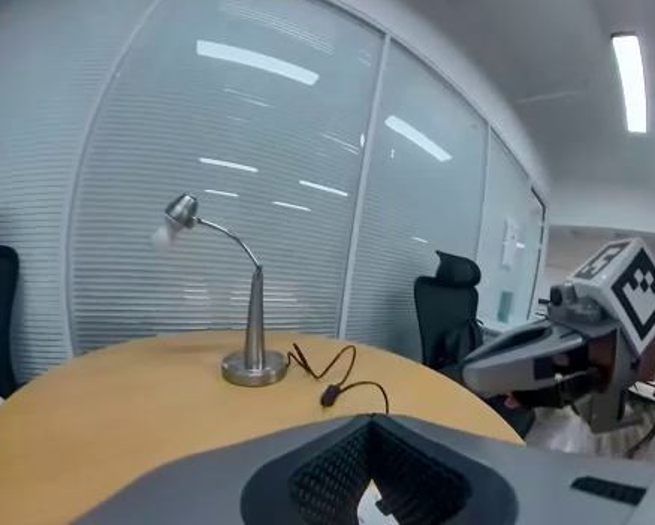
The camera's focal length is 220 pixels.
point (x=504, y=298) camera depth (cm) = 145.1
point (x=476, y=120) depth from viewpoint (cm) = 139.1
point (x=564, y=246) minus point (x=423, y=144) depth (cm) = 147.6
